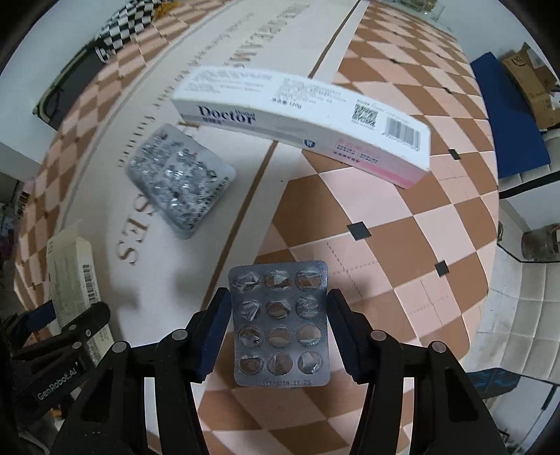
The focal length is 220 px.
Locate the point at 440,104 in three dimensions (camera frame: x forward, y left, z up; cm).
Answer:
(18.3, -21.5, 17.8)

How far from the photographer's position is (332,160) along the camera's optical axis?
0.576ft

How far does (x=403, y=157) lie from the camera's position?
0.133 meters

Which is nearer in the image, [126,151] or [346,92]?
[346,92]

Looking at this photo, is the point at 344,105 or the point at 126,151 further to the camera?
the point at 126,151

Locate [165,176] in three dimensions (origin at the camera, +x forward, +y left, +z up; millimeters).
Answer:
(176, 105, 57)

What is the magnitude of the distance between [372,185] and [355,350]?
0.142 m

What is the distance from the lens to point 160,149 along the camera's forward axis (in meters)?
0.182

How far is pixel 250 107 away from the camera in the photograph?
147 millimetres

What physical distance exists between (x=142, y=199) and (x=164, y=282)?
0.085 meters

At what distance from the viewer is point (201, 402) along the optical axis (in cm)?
14.6

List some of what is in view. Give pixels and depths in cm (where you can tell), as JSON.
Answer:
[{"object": "blue panel", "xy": [490, 116]}, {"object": "tablecloth", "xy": [224, 245], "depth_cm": 16.9}, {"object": "empty silver blister pack", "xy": [280, 322], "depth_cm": 12.3}, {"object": "white tufted seat", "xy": [518, 315]}]

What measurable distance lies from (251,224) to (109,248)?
15.7cm

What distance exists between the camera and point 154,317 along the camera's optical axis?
6.39 inches

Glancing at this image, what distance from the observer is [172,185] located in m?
0.174

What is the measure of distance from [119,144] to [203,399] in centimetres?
29.4

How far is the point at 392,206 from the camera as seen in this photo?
0.541 feet
